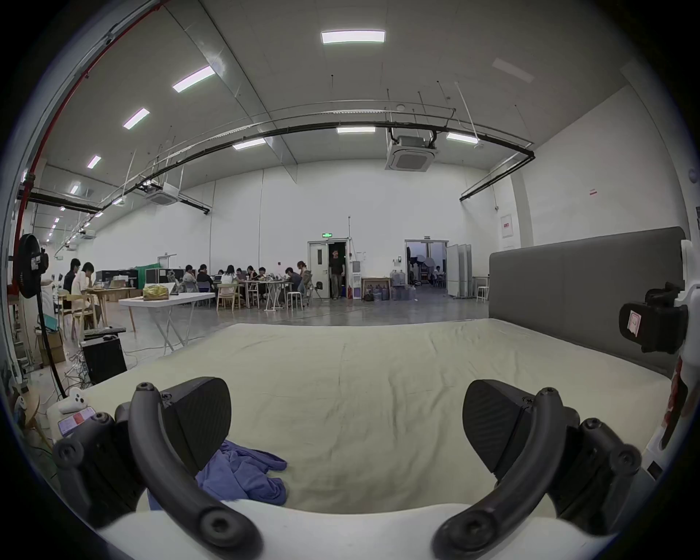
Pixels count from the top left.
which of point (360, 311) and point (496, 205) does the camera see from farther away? Point (496, 205).
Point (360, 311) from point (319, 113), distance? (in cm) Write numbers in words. Four hundred sixty-two centimetres.
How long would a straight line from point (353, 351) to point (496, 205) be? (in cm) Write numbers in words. Nine hundred eighty-two centimetres.
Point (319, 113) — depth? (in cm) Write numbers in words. Three hundred twenty-nine centimetres.
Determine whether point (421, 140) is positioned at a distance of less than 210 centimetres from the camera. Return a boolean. False
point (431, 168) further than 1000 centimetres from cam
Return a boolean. False
